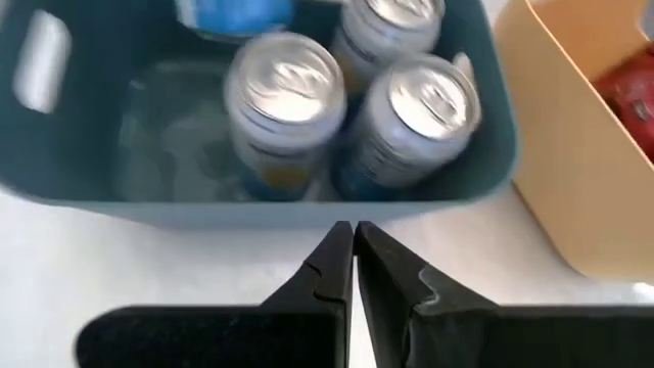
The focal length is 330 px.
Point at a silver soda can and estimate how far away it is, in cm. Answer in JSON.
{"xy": [284, 90], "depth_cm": 16.9}
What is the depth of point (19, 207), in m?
0.249
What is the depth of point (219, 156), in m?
0.280
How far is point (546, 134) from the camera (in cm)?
26.5
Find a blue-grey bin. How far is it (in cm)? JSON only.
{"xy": [57, 144], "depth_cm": 19.4}
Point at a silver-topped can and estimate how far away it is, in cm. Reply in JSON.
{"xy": [389, 30], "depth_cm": 20.0}
